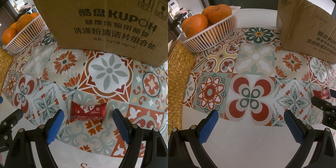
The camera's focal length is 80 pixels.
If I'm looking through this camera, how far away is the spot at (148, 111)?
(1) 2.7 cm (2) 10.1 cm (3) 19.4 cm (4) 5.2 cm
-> 2
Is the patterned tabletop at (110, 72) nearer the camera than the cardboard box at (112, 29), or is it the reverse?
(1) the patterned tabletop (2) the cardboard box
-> 2
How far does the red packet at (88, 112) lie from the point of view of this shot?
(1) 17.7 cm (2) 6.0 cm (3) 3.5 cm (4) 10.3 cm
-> 4
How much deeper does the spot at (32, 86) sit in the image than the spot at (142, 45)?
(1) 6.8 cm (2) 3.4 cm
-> 1
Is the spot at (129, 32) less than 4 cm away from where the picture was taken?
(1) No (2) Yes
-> 1
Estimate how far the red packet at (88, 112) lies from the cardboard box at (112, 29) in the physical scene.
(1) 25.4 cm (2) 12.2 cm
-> 2
